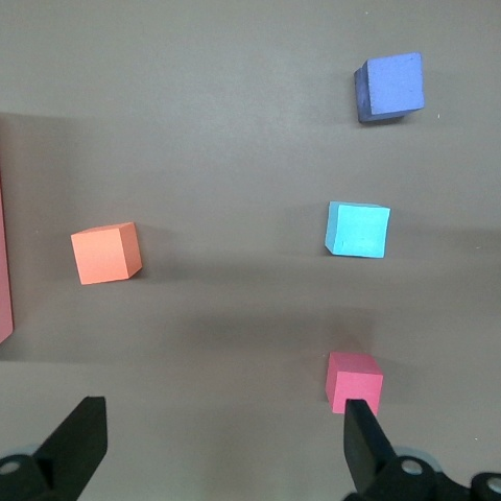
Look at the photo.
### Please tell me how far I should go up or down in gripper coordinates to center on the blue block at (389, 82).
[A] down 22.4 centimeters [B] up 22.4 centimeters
B

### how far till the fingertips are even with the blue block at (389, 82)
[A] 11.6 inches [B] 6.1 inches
A

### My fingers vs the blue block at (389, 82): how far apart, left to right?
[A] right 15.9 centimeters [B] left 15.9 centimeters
A

